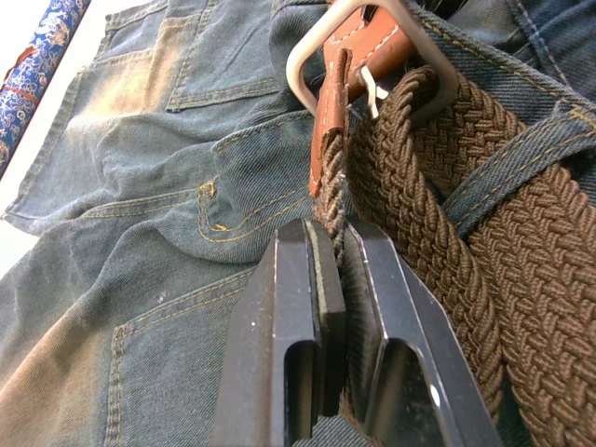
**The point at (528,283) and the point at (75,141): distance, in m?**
About 0.403 metres apart.

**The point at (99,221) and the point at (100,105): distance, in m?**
About 0.182 metres apart.

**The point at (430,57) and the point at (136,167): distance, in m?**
About 0.218 metres apart.

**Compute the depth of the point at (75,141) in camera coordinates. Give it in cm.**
Around 36.4 centimetres.

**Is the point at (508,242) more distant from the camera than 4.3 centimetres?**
Yes

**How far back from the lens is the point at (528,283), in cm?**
Approximately 9.4 centimetres.

